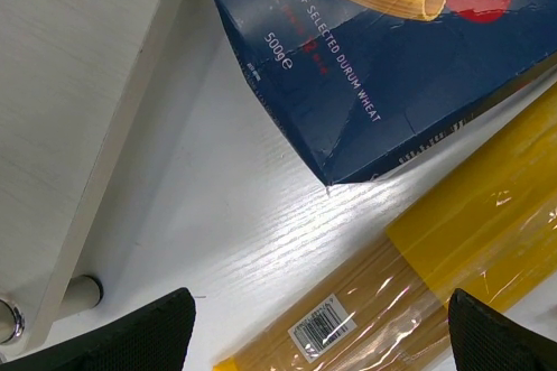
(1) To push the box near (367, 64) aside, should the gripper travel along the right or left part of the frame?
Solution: right
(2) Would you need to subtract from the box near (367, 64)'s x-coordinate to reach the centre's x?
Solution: yes
